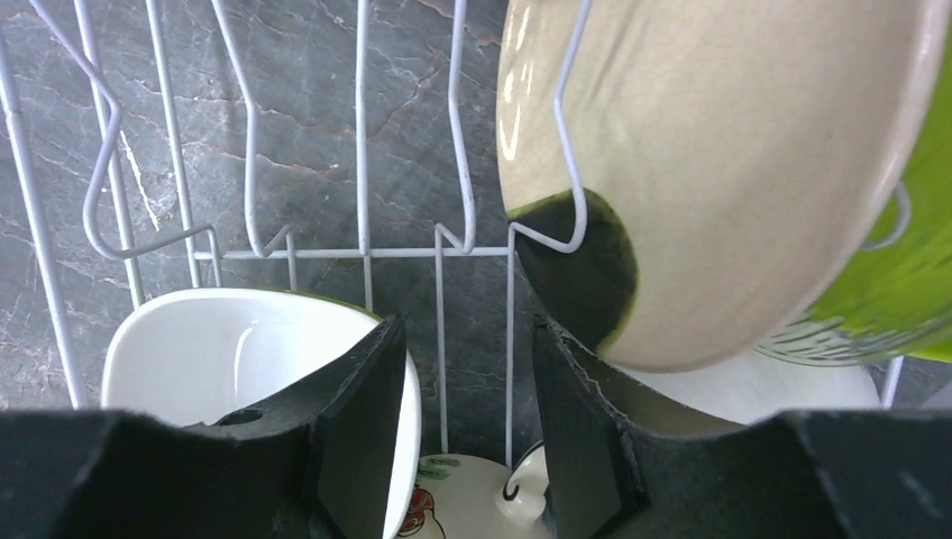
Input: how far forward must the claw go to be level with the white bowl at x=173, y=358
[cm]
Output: 0.6 cm
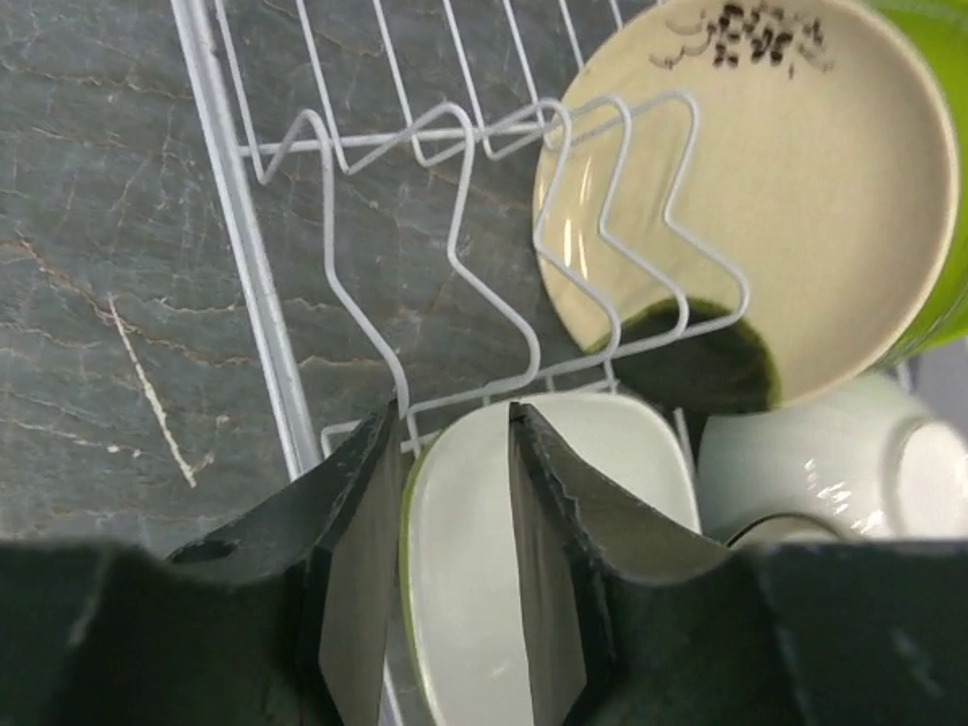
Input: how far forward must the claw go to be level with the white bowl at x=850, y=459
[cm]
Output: 4.7 cm
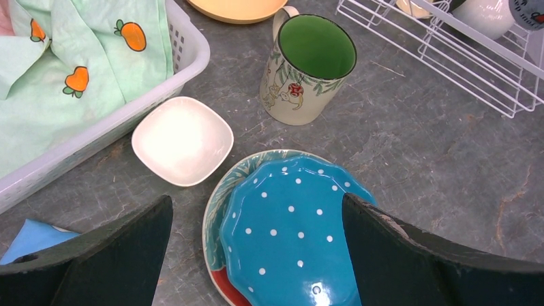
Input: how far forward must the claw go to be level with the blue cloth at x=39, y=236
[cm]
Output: 5.5 cm
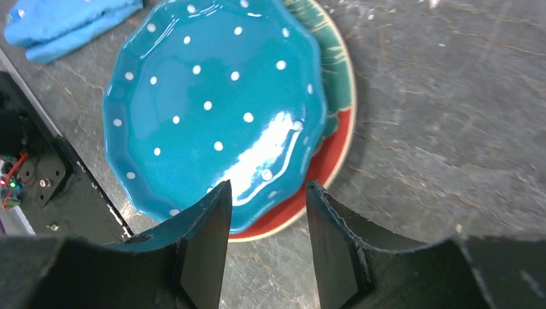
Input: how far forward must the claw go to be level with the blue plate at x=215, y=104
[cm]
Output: 9.3 cm
